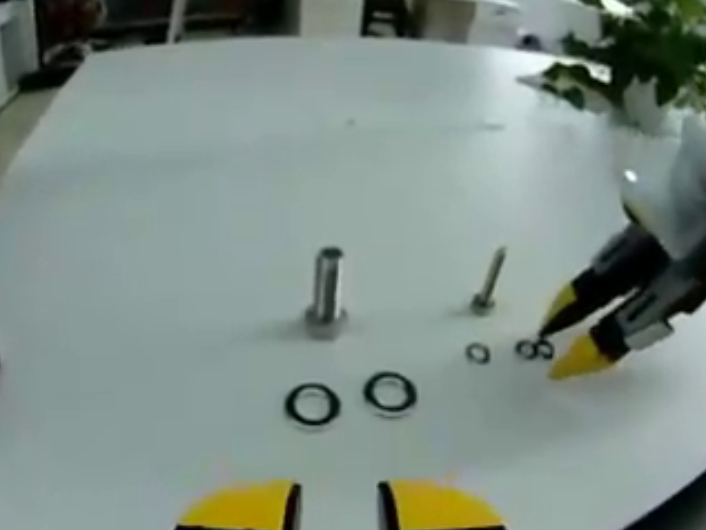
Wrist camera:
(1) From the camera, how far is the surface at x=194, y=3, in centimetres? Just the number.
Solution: 399.1
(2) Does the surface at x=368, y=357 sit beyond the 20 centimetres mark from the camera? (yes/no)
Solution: Yes.
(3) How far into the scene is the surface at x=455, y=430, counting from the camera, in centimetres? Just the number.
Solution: 29.0
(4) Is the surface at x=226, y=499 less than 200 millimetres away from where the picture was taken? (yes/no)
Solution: Yes.
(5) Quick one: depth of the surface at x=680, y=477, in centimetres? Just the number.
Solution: 26.0
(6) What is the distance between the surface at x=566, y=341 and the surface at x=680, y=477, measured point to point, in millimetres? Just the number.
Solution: 151
